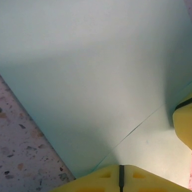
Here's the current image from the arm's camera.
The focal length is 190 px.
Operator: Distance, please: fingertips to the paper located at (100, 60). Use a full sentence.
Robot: The paper located at (100, 60) is located 55 millimetres from the end effector's fingertips.
